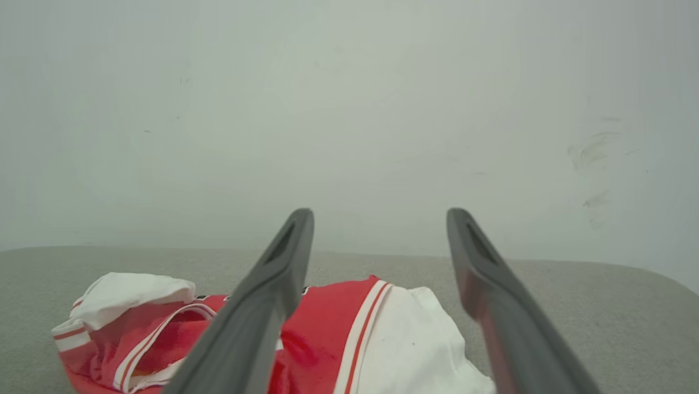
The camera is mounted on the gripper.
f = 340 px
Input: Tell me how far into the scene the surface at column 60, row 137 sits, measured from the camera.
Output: roughly 74.6cm
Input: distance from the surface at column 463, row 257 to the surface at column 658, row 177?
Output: roughly 69.8cm
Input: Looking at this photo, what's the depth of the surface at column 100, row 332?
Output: roughly 28.6cm
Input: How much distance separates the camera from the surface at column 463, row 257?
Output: roughly 8.7cm
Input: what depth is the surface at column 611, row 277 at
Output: roughly 39.7cm
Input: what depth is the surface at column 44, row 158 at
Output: roughly 77.4cm
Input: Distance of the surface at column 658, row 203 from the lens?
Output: roughly 55.8cm
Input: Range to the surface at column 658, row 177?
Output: roughly 54.4cm
